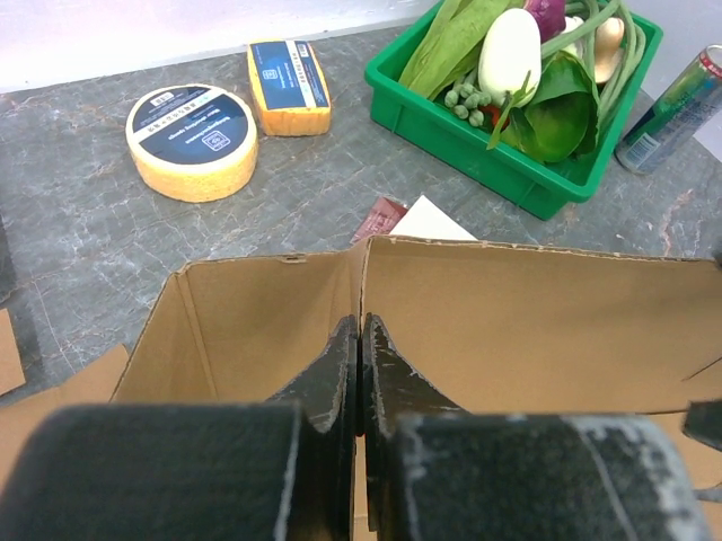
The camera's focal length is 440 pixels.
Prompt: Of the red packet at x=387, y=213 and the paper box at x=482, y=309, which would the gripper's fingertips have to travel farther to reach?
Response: red packet

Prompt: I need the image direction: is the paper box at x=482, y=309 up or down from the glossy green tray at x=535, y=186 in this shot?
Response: down

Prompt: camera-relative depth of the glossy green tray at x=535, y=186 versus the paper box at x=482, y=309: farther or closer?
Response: farther

